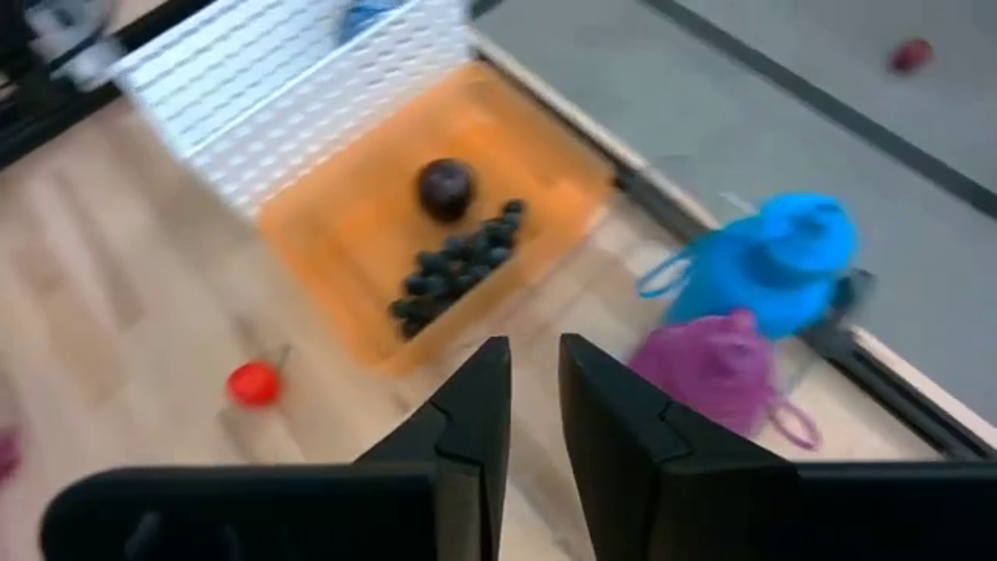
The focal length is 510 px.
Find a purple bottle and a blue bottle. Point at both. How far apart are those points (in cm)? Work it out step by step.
Purple bottle: at (704, 359), depth ≈ 23.5 cm
Blue bottle: at (767, 265), depth ≈ 26.3 cm
Gap in the image plane ≈ 6.2 cm
Depth gap = 26.3 - 23.5 = 2.8 cm
Distance = √(gap in the image plane² + depth gap²) = √(6.2² + 2.8²) = 6.8 cm
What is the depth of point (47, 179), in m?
0.551
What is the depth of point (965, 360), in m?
1.199
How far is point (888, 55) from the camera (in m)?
1.583
